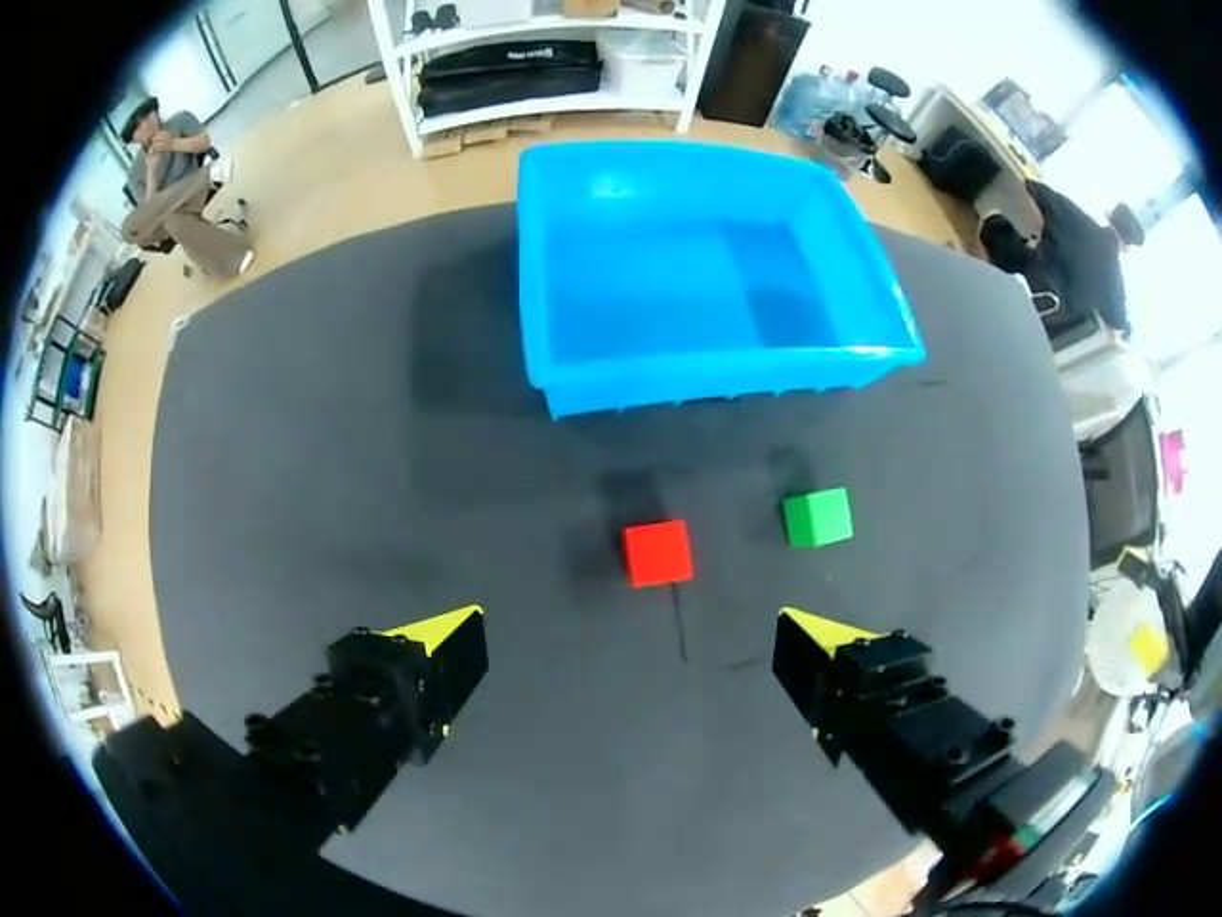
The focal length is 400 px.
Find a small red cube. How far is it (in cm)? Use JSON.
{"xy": [655, 549], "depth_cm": 19.1}
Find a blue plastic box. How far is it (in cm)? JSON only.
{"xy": [694, 268], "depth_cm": 25.3}
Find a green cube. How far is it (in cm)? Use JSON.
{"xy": [816, 516], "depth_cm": 20.4}
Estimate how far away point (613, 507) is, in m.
0.222
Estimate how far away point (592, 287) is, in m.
0.241
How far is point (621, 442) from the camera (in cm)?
22.9
